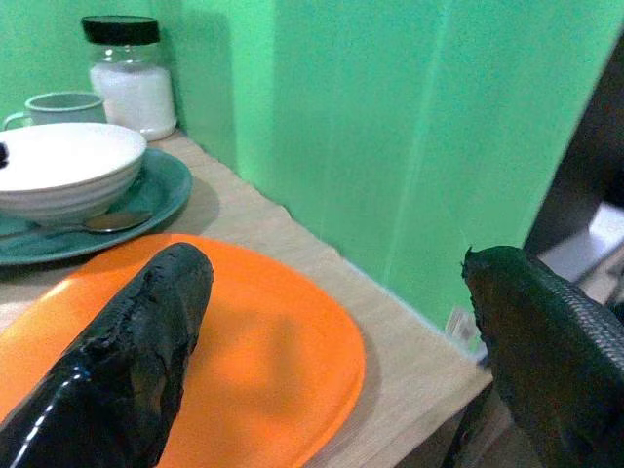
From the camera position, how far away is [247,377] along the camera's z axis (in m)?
0.243

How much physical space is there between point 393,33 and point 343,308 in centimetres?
19.7

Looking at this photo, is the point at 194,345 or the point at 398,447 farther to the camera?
the point at 398,447

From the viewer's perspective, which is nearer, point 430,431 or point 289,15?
point 430,431

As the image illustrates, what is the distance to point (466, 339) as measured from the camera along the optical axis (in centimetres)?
27.9

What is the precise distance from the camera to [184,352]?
0.081m

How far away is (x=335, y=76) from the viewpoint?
11.86 inches

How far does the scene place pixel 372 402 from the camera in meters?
0.241

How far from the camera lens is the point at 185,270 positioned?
9.0 centimetres

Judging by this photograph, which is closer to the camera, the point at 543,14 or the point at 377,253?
the point at 543,14

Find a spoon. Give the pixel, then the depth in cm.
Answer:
(93, 224), 34.8 cm

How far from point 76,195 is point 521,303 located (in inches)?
13.09

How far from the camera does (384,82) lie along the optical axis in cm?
26.7

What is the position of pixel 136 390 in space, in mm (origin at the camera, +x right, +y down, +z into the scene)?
(-28, 26, 64)

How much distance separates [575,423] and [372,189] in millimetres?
252

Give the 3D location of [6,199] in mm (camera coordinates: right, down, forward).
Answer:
(-228, -24, 294)

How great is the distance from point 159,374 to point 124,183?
0.320 metres

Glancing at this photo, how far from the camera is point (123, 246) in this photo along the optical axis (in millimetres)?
324
